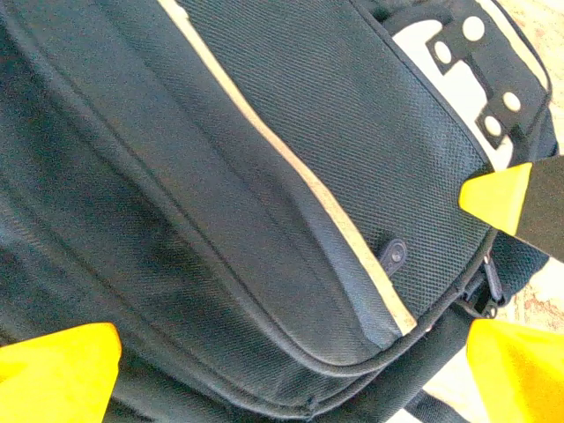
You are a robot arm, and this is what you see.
the spot at [296, 89] or the spot at [501, 343] in front = the spot at [501, 343]
far object the spot at [448, 94] vs the spot at [351, 141] = the spot at [448, 94]
estimated depth of the spot at [463, 28] = 24 centimetres
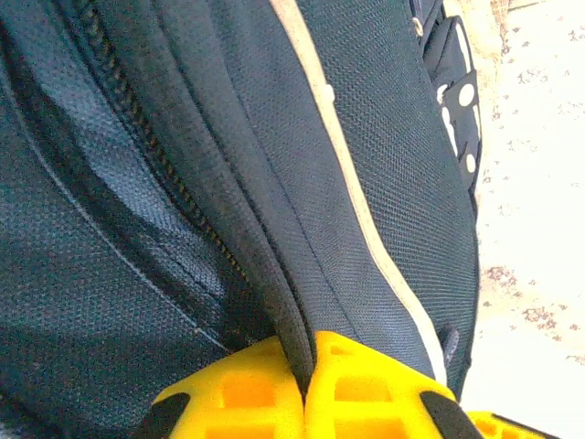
the spot at [504, 66] or the spot at [356, 36] in front = the spot at [356, 36]
far object the spot at [55, 270] vs the spot at [355, 194] = the spot at [355, 194]
estimated depth of the spot at [418, 325] = 14 centimetres
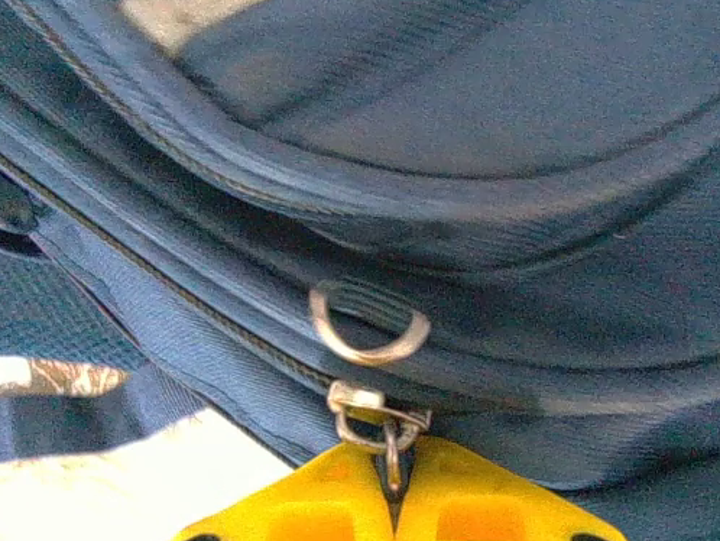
the spot at [36, 414] or the spot at [49, 138] in front = the spot at [49, 138]
far object the spot at [51, 466] vs the spot at [525, 397] = the spot at [51, 466]
estimated depth of the spot at [236, 480] = 21 centimetres
